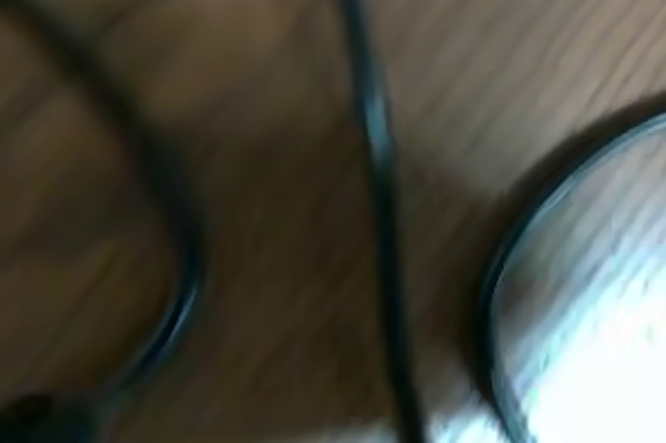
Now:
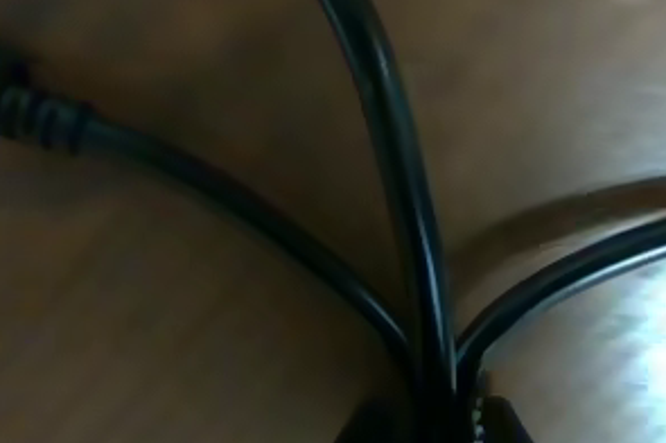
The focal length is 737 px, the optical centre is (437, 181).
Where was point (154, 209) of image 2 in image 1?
[139, 251]
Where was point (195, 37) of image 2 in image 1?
[161, 115]
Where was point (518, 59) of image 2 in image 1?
[398, 103]
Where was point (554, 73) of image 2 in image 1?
[424, 109]
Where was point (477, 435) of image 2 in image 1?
on the gripper
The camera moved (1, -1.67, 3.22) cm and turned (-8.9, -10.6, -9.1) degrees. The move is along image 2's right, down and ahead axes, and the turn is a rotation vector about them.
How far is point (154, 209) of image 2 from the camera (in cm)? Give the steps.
Match in image 1: (139, 251)
Lens distortion: small
With the camera's turn undone = (139, 251) rotated by (8.9, 10.6, 9.1) degrees = (290, 101)
Parallax in x = 290 - 154 = 136 px
Pixels from centre = 290 - 437 = -147 px
Depth = (focal length · move right - pixels from centre · move ahead) / parallax = (737 · 1 - (-147) · 3.22) / 136 = (737 - (-473.34)) / 136 = 1210.34 / 136 = 8.9 cm
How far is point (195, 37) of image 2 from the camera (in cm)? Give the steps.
Match in image 1: (161, 115)
Lens distortion: small
With the camera's turn undone = (161, 115) rotated by (8.9, 10.6, 9.1) degrees = (324, -29)
Parallax in x = 324 - 195 = 129 px
Pixels from centre = 324 - 437 = -113 px
Depth = (focal length · move right - pixels from centre · move ahead) / parallax = (737 · 1 - (-113) · 3.22) / 129 = (737 - (-363.86)) / 129 = 1100.86 / 129 = 8.5 cm
